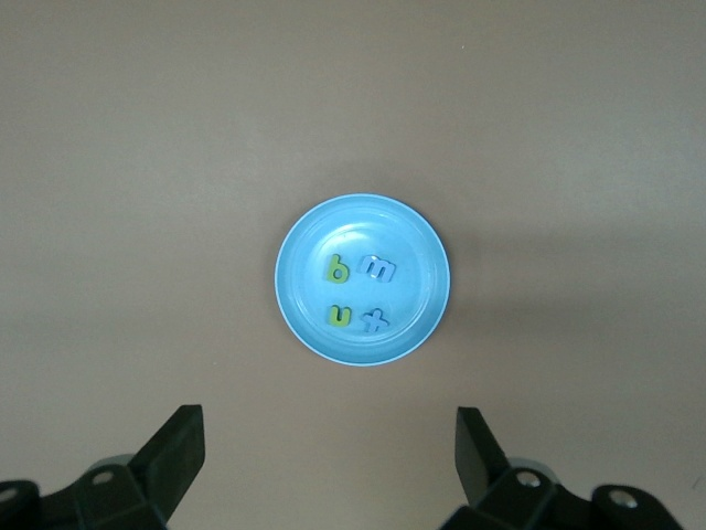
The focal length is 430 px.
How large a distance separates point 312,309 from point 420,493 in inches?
11.00

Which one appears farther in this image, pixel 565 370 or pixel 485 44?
pixel 565 370

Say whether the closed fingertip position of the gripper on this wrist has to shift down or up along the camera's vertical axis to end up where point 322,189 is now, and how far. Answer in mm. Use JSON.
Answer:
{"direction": "up", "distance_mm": 156}

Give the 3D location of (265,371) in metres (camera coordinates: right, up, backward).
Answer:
(-0.115, -0.128, -0.538)

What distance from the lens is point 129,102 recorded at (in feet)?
1.637

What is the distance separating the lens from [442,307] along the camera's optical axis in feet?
1.599

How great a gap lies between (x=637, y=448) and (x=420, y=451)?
269mm

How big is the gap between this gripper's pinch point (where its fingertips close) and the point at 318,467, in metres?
0.437

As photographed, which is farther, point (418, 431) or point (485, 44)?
point (418, 431)

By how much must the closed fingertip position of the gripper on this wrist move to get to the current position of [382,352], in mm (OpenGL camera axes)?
(41, -36, -344)

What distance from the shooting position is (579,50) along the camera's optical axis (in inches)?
18.43

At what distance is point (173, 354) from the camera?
1.775 feet

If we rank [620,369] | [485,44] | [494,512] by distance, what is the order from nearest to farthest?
[494,512] < [485,44] < [620,369]

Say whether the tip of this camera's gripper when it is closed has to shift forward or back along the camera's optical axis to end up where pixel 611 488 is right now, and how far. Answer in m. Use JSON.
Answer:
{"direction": "back", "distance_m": 0.063}

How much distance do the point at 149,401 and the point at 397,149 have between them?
17.58 inches

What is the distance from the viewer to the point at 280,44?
18.97 inches

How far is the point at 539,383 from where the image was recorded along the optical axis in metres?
0.523

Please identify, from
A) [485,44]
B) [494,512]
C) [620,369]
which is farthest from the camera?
[620,369]

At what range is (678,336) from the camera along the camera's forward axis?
508 millimetres

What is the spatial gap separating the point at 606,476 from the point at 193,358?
544mm

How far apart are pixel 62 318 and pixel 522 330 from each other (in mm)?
576

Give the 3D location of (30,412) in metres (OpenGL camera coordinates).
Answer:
(-0.432, -0.189, -0.562)

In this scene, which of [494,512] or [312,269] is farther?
[312,269]

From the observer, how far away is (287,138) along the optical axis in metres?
0.496

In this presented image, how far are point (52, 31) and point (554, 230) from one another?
626 millimetres

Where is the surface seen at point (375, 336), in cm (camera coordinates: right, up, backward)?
(2.3, -8.0, -51.7)

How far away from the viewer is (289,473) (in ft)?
1.827
